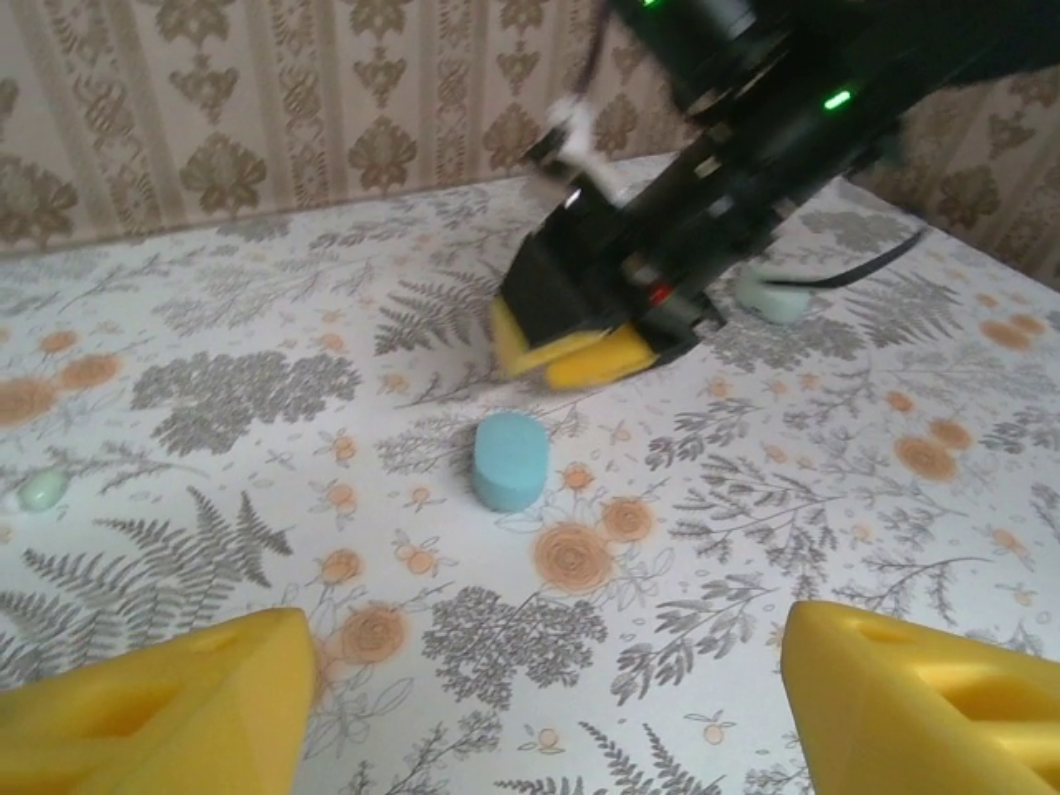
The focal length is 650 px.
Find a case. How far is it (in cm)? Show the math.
Pixel: (509, 457)
Endpoints: (510, 411), (510, 512)
Size in the image = 512 - 411 = 101 px
Actual size ~ 5.9 cm
Distance = focal length * actual size / size in the image = 650 * 5.9 / 101 = 38.0 cm
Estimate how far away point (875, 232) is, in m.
0.673
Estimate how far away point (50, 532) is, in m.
0.309
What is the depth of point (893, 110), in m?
0.248
